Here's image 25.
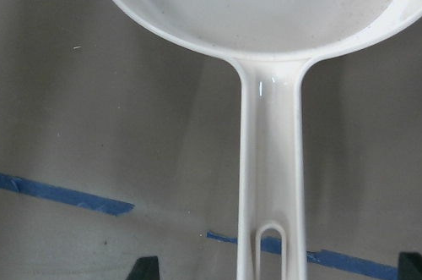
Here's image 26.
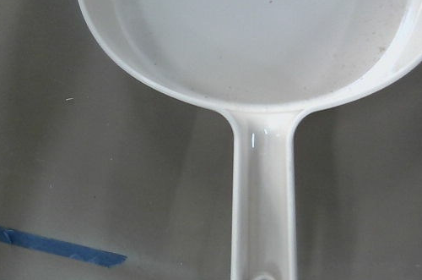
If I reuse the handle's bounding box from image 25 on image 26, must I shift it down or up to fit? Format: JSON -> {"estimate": "down"}
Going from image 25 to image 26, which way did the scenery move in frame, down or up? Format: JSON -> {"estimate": "down"}
